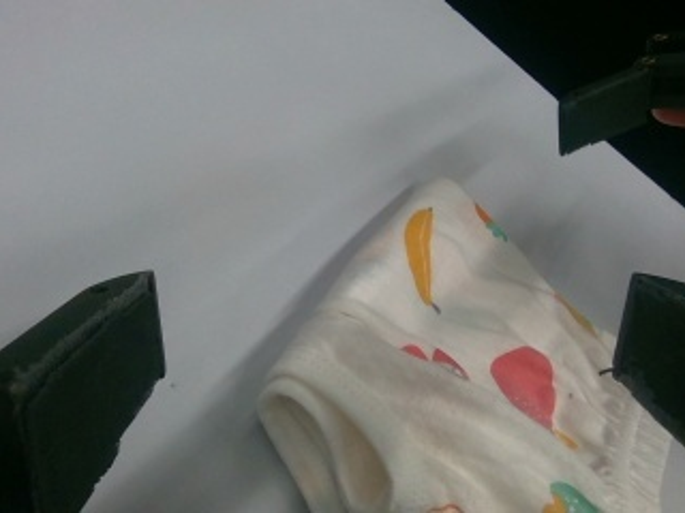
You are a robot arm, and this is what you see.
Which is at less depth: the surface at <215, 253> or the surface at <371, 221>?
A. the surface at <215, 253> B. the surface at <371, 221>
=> A
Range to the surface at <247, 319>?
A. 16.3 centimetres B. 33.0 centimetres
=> A
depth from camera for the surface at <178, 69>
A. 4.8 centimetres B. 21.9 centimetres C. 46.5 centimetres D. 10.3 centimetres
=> B
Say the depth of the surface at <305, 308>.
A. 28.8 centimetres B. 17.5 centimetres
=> B
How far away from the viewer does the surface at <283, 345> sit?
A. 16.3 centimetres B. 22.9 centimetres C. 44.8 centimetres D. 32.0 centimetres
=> A
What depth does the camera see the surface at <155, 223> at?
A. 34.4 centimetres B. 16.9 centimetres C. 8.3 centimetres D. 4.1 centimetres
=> B
